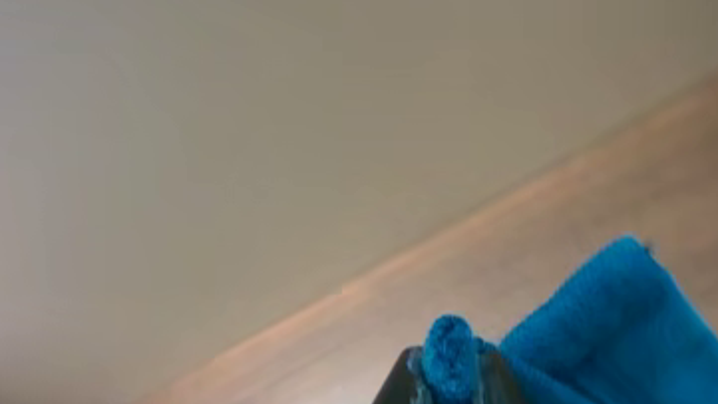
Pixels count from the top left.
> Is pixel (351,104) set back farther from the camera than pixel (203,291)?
No.
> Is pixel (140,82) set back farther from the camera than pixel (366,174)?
No.
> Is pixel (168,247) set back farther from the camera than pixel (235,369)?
No.
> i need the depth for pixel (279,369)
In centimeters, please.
92.6
